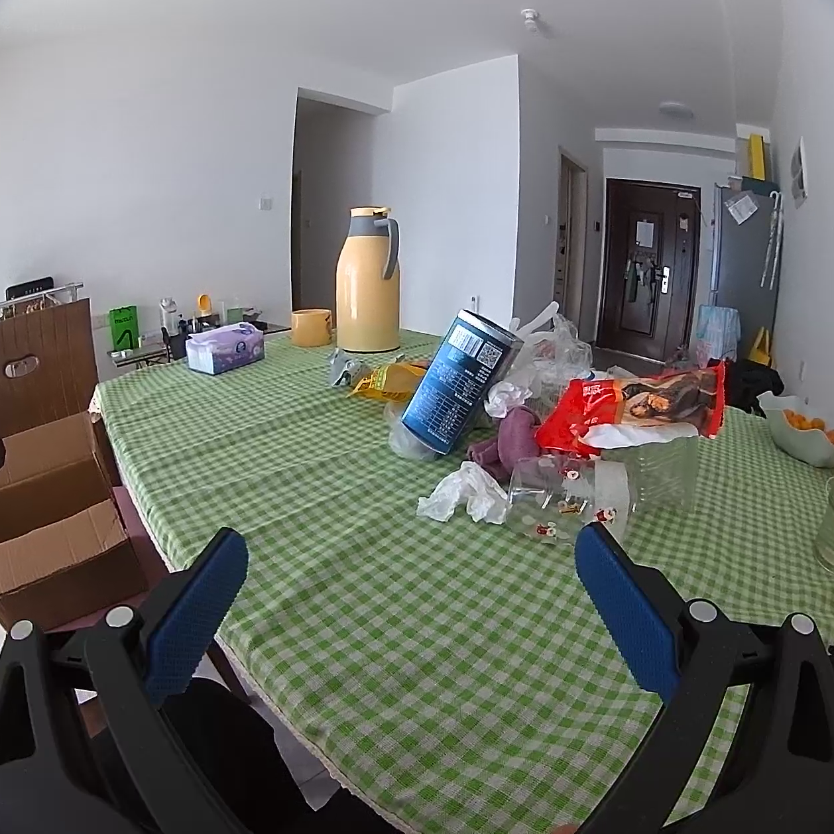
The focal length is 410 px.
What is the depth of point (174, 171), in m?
2.029
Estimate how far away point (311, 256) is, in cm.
438.1
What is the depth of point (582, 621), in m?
0.221
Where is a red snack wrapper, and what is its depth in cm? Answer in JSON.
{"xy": [693, 395], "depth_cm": 26.7}
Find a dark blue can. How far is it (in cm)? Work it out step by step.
Position in the image: (475, 351)
Edges: (422, 441), (493, 323)
Size in the image = √((493 − 422)² + (441 − 323)²) = 138 px
True size ≈ 13.6 cm
Distance from the camera = focal length × true size / size in the image = 410 × 13.6 / 138 = 40.4 cm
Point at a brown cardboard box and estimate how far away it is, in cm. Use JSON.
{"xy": [92, 559], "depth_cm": 37.9}
